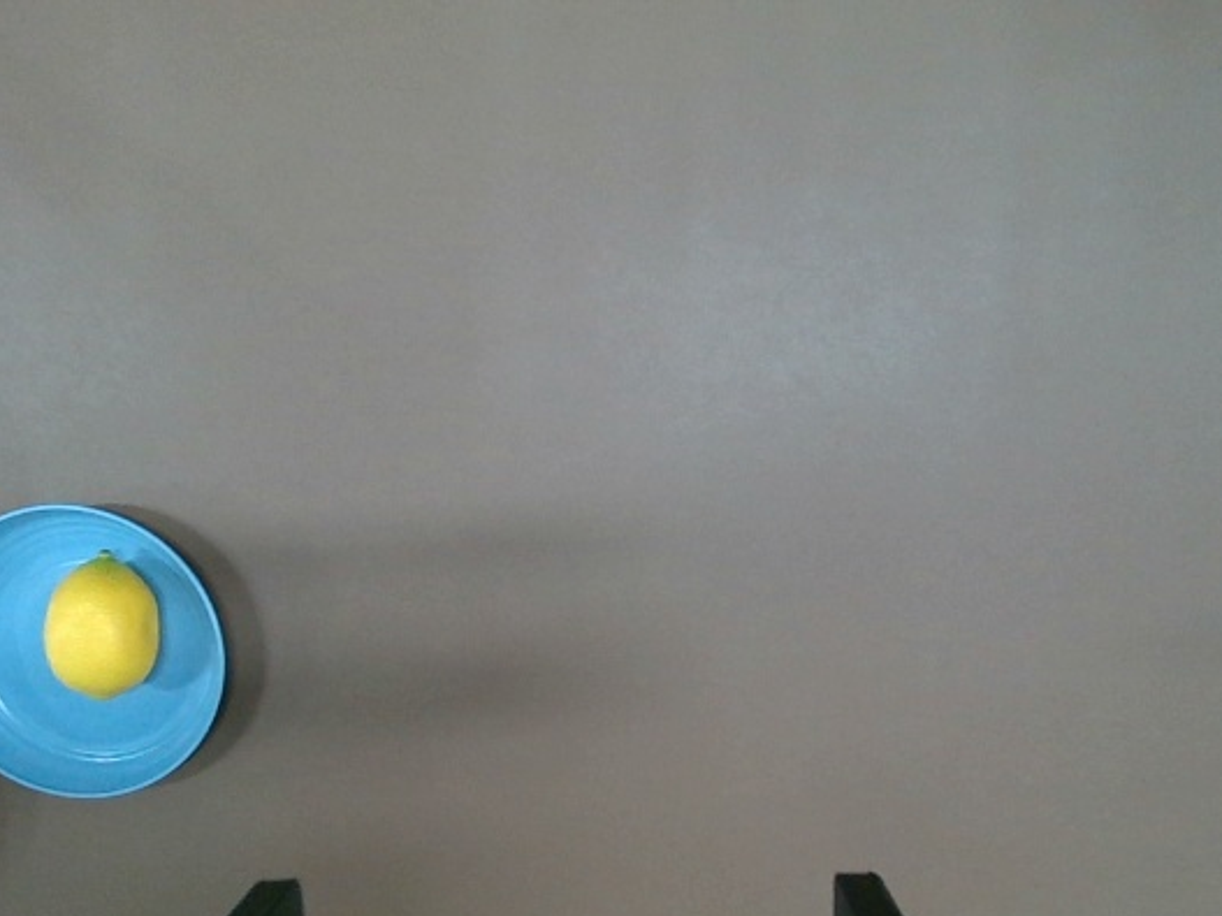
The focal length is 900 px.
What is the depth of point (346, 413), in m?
0.579
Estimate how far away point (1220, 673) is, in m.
0.602
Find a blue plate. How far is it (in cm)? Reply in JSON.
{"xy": [66, 743], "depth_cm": 60.2}
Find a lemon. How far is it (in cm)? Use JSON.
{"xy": [103, 631], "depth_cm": 53.8}
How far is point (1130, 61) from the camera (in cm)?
54.2
